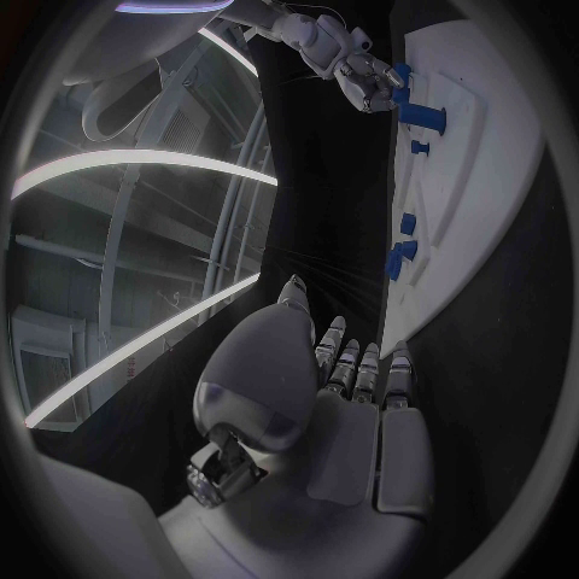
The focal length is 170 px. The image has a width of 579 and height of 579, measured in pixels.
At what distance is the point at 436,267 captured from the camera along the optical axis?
4.11 inches

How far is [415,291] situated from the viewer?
5.80 inches

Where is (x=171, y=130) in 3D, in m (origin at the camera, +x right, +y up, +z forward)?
(-1.743, 1.874, 1.574)

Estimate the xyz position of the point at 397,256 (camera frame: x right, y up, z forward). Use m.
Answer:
(0.170, 0.044, 0.228)

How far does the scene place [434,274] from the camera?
0.345 ft

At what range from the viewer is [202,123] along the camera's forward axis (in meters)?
1.929

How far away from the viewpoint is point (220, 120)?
212.3 centimetres

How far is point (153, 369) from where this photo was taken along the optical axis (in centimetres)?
74.0

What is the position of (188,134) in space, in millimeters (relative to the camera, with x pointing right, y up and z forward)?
(-1600, 1960, 1820)

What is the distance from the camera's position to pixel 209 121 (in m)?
2.008

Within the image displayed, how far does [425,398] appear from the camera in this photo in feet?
0.280

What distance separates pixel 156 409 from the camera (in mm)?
581

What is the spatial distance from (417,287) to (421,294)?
0.015 m
